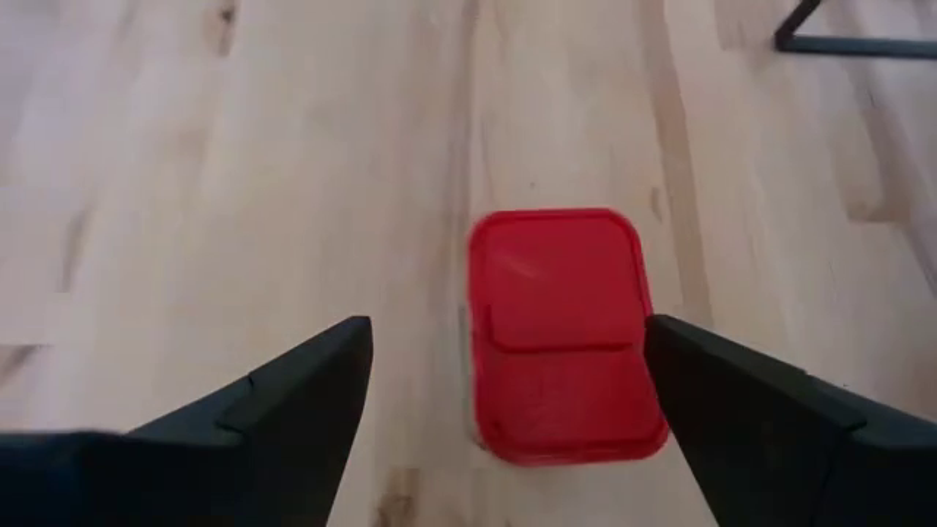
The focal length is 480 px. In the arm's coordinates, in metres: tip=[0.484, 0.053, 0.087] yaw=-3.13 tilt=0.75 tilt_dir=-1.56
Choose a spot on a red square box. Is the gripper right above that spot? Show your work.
Red square box: pixel (561, 330)
Spot straight below the gripper: (510, 346)
Offset right in the picture ~ 0.012 m
Offset up in the picture ~ 0.004 m
Picture right, in the arm's axes = (cos(yaw), sin(yaw)) = (cos(-3.13), sin(-3.13)) = (-1.000, -0.012)
Picture up, in the arm's axes = (-sin(yaw), cos(yaw)) = (0.012, -1.000)
Move = offset right * picture right + offset up * picture up = 0.012 * (-1.000, -0.012) + 0.004 * (0.012, -1.000) = (-0.012, -0.004) m
New position = tip + move = (0.484, 0.053) + (-0.012, -0.004) = (0.472, 0.049) m
Length of the move = sqrt((-0.012)**2 + (-0.004)**2) = 0.013 m
Lined up (within 0.02 m)? 0.013 < 0.02, so yes
